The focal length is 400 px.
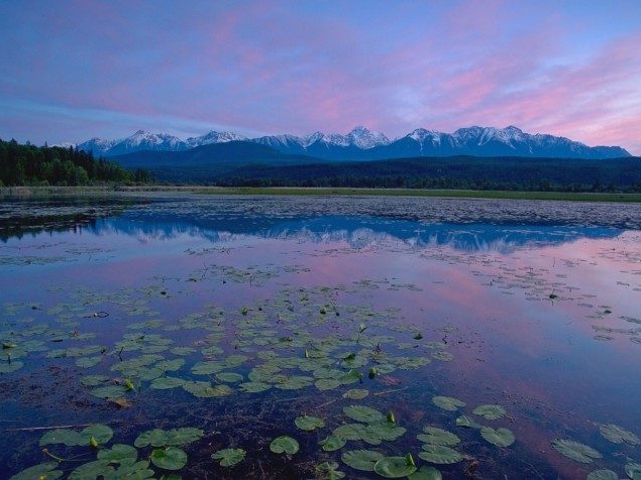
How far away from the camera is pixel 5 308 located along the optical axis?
9.12 m

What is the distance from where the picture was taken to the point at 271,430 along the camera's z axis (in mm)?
4890

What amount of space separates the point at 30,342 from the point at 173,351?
8.98ft

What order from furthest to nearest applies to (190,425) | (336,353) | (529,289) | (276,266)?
(276,266) → (529,289) → (336,353) → (190,425)

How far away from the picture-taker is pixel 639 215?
40608 millimetres

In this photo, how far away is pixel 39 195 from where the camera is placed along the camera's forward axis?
62564 millimetres

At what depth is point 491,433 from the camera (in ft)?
16.2

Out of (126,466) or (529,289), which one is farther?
(529,289)

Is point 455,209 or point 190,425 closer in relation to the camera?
point 190,425

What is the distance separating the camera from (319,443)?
467cm

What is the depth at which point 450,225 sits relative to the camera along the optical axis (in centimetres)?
2818

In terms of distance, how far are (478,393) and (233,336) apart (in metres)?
4.41

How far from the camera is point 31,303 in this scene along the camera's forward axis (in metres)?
9.58

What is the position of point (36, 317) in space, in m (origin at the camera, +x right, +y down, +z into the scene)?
(-6.15, 1.67, 8.60)

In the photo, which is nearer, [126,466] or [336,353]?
[126,466]

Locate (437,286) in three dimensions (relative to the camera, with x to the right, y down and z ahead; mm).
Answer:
(3493, 1402, 12130)

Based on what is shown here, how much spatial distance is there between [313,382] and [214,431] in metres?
1.70

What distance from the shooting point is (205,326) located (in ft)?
27.0

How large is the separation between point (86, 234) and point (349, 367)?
19637mm

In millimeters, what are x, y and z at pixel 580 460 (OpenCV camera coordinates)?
(2902, 2460, 4564)

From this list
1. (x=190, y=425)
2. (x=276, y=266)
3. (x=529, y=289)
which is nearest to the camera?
(x=190, y=425)

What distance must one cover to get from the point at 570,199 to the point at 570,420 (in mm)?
71853

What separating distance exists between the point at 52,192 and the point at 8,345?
78.1 metres
